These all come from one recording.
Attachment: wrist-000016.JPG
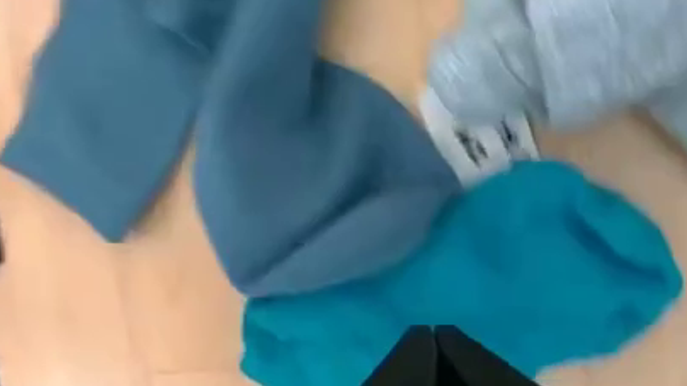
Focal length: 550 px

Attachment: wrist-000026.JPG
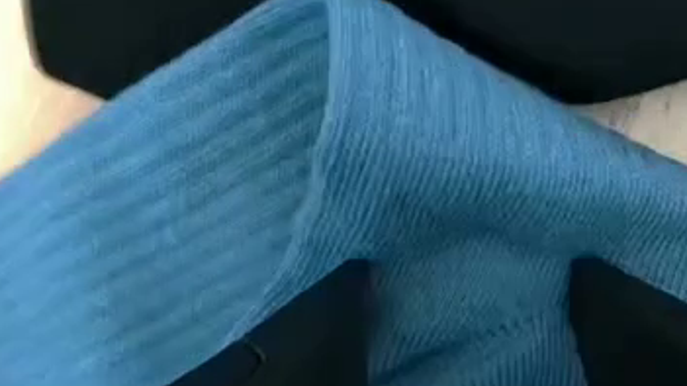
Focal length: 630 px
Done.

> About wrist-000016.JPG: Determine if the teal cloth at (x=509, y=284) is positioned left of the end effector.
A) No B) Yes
A)
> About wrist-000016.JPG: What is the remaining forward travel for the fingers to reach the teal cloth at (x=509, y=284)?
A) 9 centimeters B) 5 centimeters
A)
